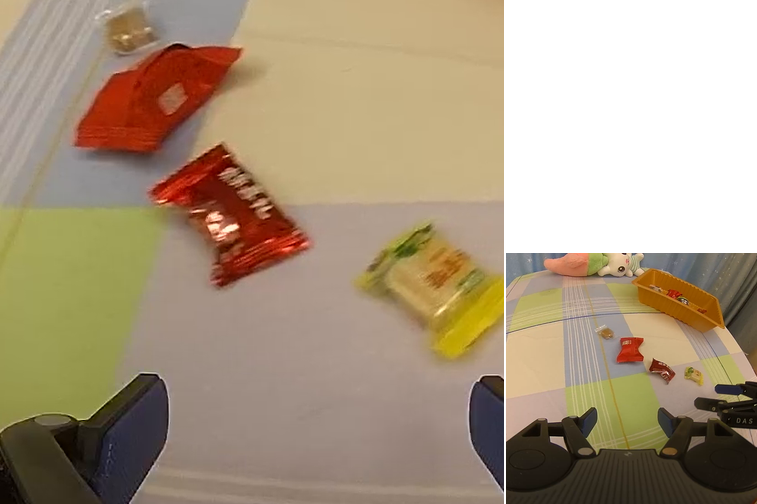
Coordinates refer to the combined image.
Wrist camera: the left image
Could you figure out which of the yellow-green candy seen at (441,289) and point (186,215) is farther away? -> Point (186,215).
Work out how far point (320,151) is from the camera's viewpoint. Measure in mm. Roughly is fine. -> 255 mm.
How far back from the lens is point (178,385) (mm)? Roughly is fine. -> 218 mm.
Given 40 mm, is point (20,469) nearer the camera than that? -> No.
How far is point (190,379) away from the yellow-green candy seen at (441,289) (mm)? Roughly is fine. -> 84 mm.
